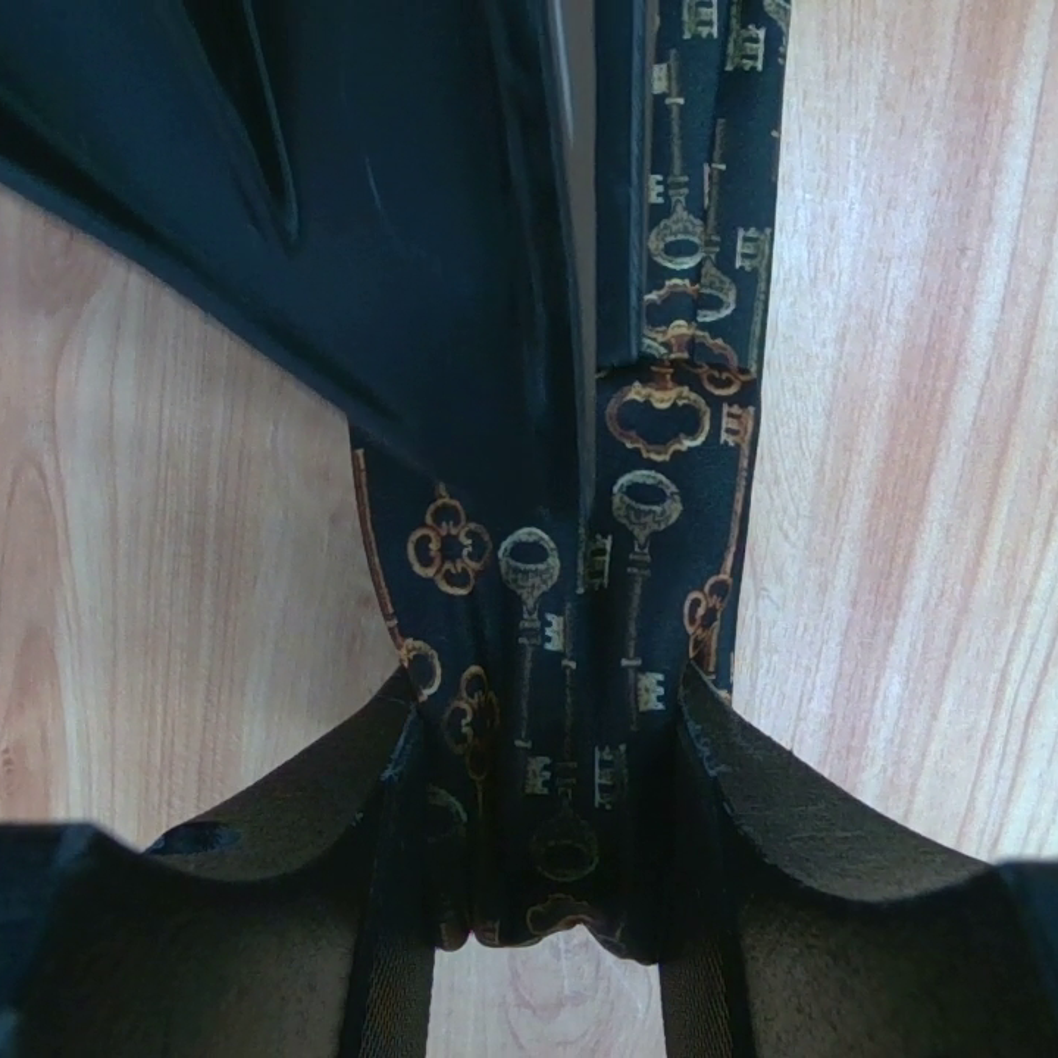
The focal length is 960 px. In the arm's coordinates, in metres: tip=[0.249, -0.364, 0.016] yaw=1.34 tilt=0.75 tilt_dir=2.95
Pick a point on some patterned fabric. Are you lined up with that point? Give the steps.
Patterned fabric: pixel (554, 614)
Where the gripper would land if it went straight down: (555, 647)
Offset right in the image ≈ 0.002 m
Offset up in the image ≈ 0.017 m
Image right, in the arm's axes = (cos(yaw), sin(yaw)) = (cos(1.34), sin(1.34)) = (0.229, 0.973)
Image up, in the arm's axes = (-sin(yaw), cos(yaw)) = (-0.973, 0.229)
Move = offset right * image right + offset up * image up = 0.002 * (0.229, 0.973) + 0.017 * (-0.973, 0.229) = (-0.016, 0.006) m
New position = tip + move = (0.249, -0.364) + (-0.016, 0.006) = (0.233, -0.358) m
Length of the move = sqrt((-0.016)^2 + 0.006^2) = 0.017 m
Lined up (within 0.02 m)? 0.017 < 0.02, so yes
